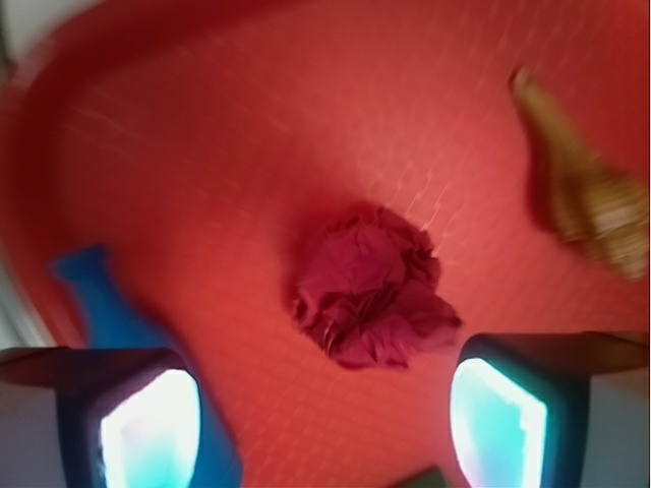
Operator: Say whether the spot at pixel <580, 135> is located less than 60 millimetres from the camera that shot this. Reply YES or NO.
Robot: NO
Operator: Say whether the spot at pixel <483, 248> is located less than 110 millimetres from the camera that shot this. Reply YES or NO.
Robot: NO
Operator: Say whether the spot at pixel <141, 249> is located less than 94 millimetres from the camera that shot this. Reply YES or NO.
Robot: NO
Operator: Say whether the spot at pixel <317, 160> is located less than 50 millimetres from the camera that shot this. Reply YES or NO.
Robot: NO
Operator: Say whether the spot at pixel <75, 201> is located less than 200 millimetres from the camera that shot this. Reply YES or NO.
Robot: YES
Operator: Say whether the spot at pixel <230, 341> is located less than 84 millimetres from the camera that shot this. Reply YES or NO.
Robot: NO
